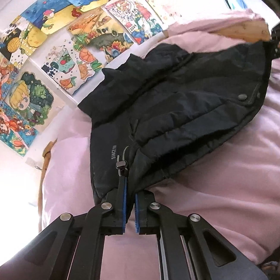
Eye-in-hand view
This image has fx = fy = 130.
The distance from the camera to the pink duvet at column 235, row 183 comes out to 12 cm.
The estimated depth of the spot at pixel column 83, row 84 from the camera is 68 cm.
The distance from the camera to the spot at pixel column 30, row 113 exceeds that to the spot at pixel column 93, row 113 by 13 cm.
